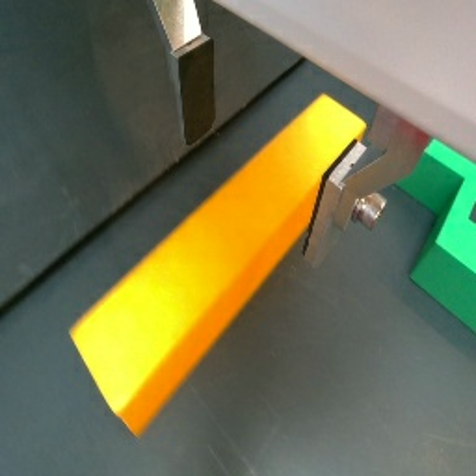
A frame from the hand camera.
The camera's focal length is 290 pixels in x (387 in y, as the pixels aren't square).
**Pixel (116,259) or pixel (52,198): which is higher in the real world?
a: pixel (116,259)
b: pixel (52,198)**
b

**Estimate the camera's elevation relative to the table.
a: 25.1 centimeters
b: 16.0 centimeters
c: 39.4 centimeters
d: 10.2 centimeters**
b

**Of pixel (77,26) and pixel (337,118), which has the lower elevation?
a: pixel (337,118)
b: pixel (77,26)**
a

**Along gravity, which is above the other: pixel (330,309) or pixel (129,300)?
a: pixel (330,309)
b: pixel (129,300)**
b

